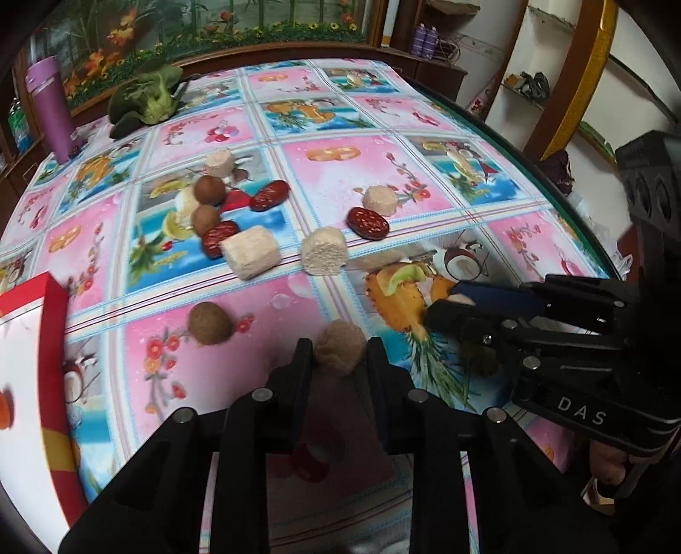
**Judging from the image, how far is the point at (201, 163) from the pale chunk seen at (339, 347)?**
~20.9 cm

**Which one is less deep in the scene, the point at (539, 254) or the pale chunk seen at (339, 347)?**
the pale chunk seen at (339, 347)

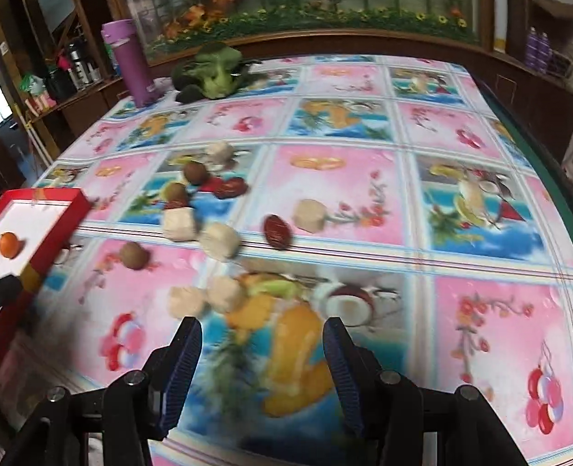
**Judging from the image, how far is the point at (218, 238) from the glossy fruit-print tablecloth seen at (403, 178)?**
~16.7 cm

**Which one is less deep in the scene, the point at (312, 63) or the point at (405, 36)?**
the point at (312, 63)

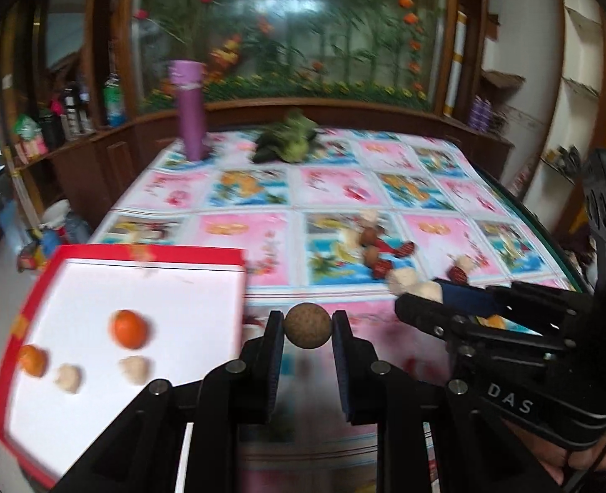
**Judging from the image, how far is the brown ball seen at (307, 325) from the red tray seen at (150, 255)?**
~20.5 cm

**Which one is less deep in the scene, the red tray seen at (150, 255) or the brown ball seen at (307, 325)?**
the brown ball

